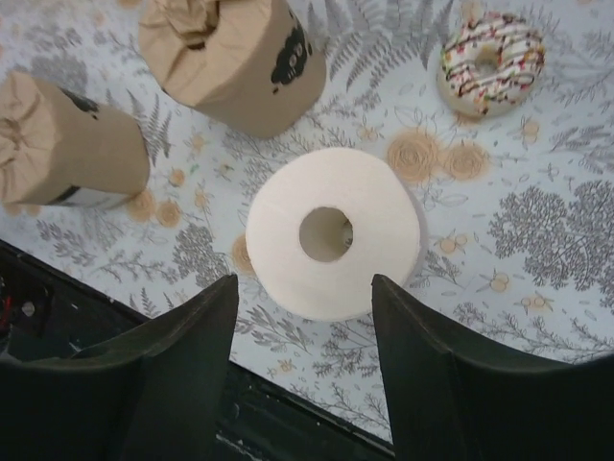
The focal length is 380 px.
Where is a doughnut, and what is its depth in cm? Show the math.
Position in the image: (500, 40)
Endpoints: (459, 33), (524, 98)
Size in the image = √((524 − 459)² + (98 − 33)²) = 92 px
Actual size ≈ 6.6 cm
Depth = focal length × actual size ÷ size in the image = 380 × 6.6 ÷ 92 = 27.3 cm
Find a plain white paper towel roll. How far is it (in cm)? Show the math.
Position in the image: (333, 223)
Endpoints: (262, 284), (402, 186)
Size in the image = √((402 − 262)² + (284 − 186)²) = 171 px
Actual size ≈ 10.7 cm
Depth = focal length × actual size ÷ size in the image = 380 × 10.7 ÷ 171 = 23.8 cm
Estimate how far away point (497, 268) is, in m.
0.289
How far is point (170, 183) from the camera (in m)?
0.397
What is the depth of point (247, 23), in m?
0.238
